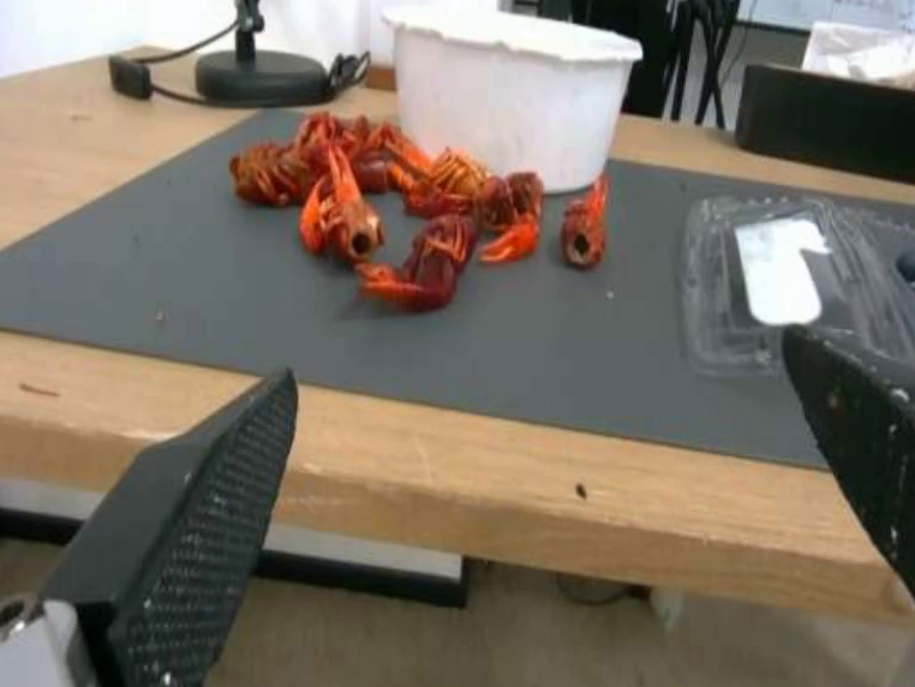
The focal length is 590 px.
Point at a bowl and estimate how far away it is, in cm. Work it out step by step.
Pixel: (512, 100)
Endpoints: (394, 50), (615, 124)
Span in pixels = √((615 − 394)² + (124 − 50)²) = 233 px
Real span ≈ 18.6 cm
Distance = focal length × real span ÷ span in pixels = 590 × 18.6 ÷ 233 = 47.1 cm
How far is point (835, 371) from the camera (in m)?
0.103
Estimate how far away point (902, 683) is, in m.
1.026
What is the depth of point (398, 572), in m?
1.129
